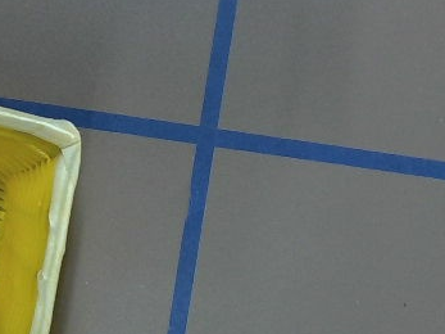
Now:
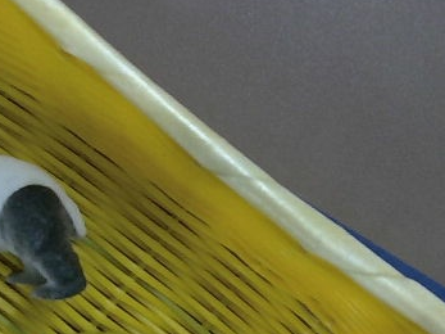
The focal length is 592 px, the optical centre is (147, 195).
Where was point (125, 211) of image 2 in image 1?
out of view
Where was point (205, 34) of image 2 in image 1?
out of view
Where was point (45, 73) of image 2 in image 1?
out of view
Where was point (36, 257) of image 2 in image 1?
out of view
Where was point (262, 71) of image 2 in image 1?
out of view
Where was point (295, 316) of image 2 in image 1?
out of view
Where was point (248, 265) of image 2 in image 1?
out of view
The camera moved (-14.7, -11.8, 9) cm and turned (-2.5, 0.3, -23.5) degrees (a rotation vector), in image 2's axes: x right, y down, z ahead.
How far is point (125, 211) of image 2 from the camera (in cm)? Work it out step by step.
Same point in image 1: out of view, so can't triangulate
Depth: about 22.4 cm
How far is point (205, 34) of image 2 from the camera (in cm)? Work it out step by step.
Same point in image 1: out of view, so can't triangulate
Depth: about 22.3 cm
